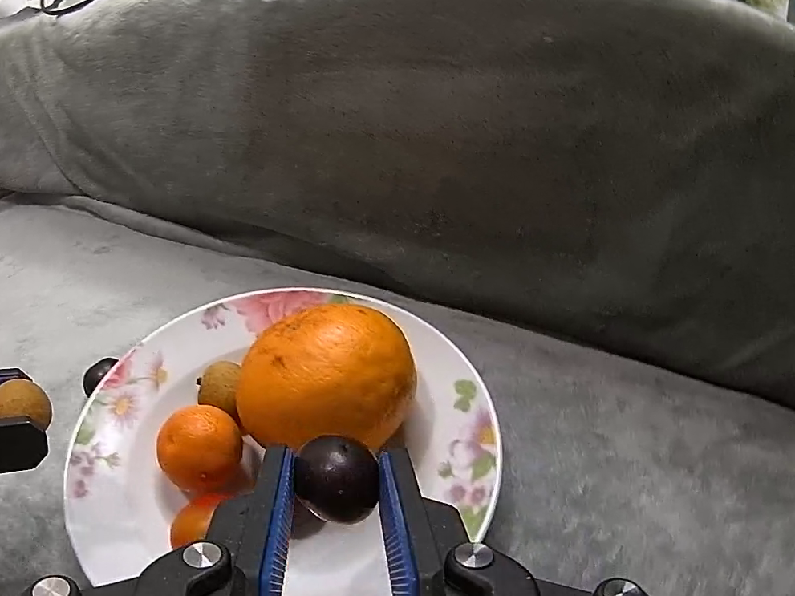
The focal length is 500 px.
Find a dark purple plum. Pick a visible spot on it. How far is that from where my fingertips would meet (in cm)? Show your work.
Where the fingertips would meet: pixel (334, 471), depth ≈ 12.9 cm
Dark purple plum: pixel (338, 477), depth ≈ 11.4 cm
Ahead = object depth - fingertip depth = 11.4 - 12.9 = -1.5 cm
Right of the fingertips ≈ 0.1 cm
Down from the fingertips ≈ -0.3 cm
Total distance = √(ahead² + right² + down²) = √((-1.5)² + 0.1² + (-0.3)²) = 1.5 cm
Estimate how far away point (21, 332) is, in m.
0.30
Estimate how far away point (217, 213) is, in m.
0.33
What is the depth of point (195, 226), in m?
0.36
